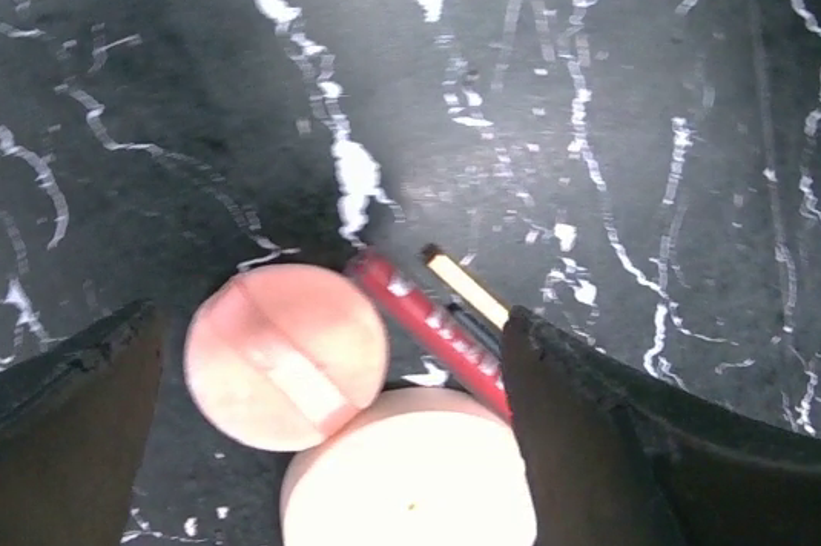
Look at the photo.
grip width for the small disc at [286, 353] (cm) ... 5.9
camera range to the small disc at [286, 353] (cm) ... 19.0
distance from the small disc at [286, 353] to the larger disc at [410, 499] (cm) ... 6.8
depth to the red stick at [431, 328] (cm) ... 19.6
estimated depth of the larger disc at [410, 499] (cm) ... 21.3
